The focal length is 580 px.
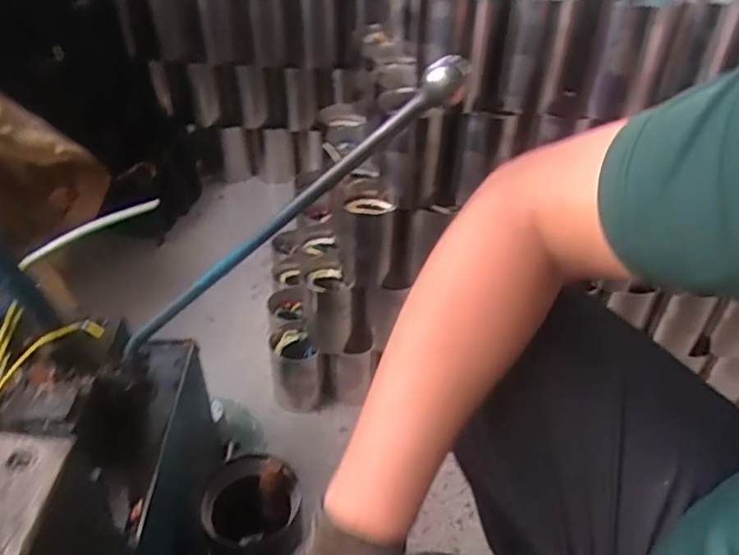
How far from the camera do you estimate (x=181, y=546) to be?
0.747 metres

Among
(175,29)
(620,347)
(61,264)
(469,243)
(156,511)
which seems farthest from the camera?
(175,29)

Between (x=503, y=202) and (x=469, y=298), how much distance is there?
0.233 feet

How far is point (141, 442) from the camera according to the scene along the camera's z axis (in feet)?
2.063

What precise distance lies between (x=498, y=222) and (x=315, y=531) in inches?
9.43

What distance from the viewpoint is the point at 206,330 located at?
4.003 ft

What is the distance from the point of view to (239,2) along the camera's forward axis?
1447 millimetres

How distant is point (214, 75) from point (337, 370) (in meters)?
0.991

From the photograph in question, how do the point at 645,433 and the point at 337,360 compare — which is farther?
the point at 337,360

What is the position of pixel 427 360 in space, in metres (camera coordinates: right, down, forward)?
(0.041, 0.058, 0.412)

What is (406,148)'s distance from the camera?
0.743 metres

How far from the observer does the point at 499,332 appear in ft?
1.338

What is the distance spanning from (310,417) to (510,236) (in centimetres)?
70.6

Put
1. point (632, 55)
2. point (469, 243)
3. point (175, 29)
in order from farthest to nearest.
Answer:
point (175, 29), point (632, 55), point (469, 243)

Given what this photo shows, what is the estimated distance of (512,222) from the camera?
382 millimetres

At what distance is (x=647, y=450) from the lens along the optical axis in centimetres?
57.3

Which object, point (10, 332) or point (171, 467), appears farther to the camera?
point (171, 467)

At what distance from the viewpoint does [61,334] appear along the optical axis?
56.9cm

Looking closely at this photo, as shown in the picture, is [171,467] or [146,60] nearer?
[171,467]

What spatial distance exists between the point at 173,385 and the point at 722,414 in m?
0.604

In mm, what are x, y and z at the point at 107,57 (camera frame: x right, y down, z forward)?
(-626, -524, 1394)

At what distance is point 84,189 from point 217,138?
1.655ft

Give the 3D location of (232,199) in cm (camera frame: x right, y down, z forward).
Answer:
(-37.4, -21.4, 159.7)
